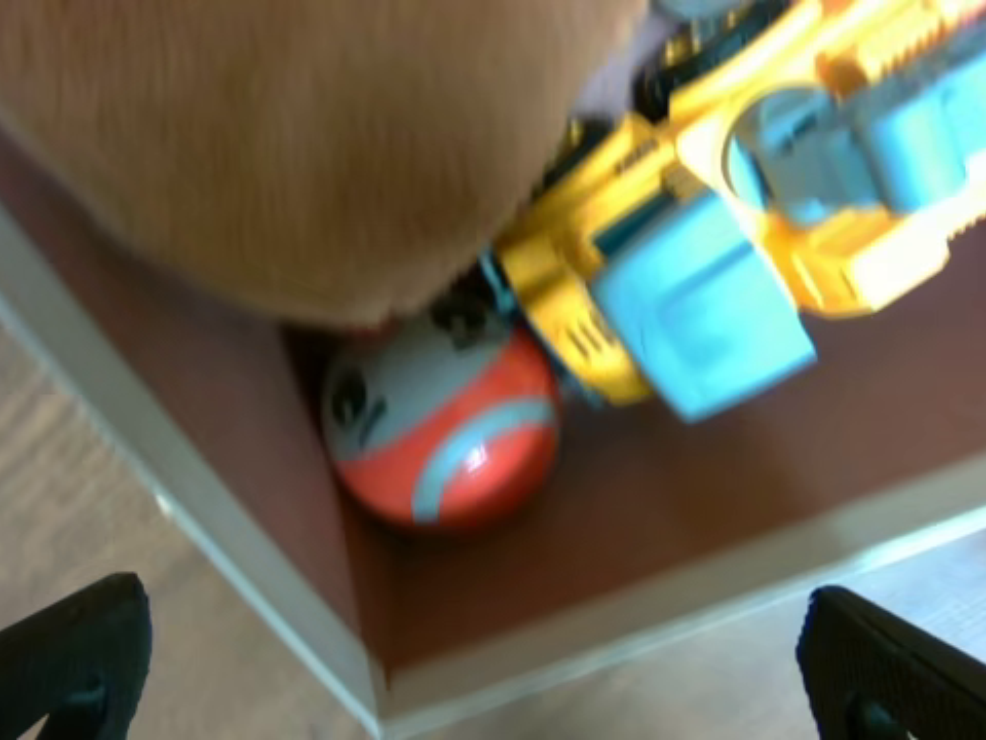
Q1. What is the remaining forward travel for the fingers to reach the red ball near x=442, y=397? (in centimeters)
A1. 5.6 centimeters

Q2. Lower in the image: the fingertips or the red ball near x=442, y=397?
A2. the fingertips

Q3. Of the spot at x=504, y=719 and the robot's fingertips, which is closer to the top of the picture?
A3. the robot's fingertips

